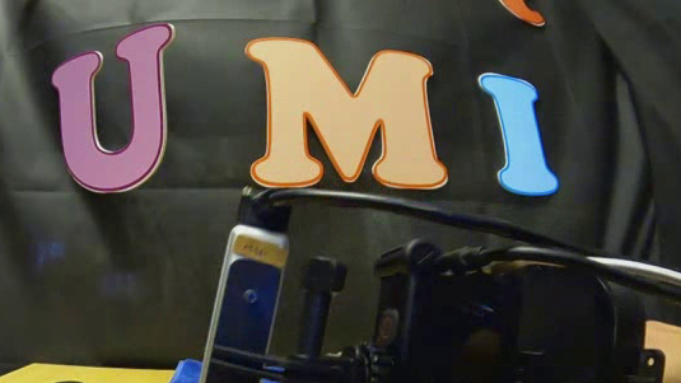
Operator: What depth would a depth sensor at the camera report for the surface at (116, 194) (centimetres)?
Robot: 58.6
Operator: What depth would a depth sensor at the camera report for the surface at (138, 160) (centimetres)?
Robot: 55.7
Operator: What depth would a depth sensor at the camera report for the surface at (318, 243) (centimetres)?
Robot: 63.6
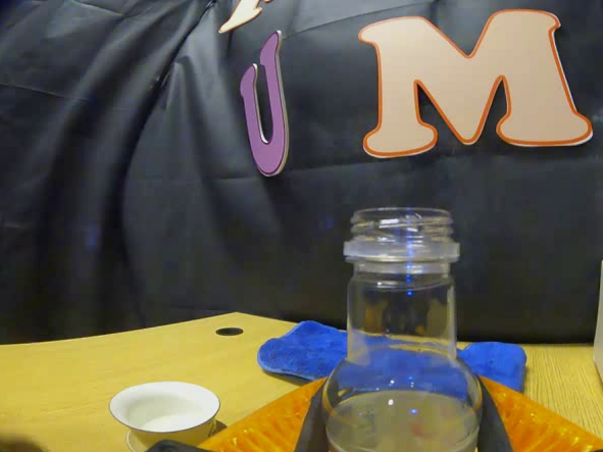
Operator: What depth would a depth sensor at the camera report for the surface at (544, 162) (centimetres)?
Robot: 40.2
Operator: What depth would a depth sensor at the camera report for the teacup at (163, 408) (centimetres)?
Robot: 24.0
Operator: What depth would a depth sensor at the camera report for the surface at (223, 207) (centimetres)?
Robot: 88.3
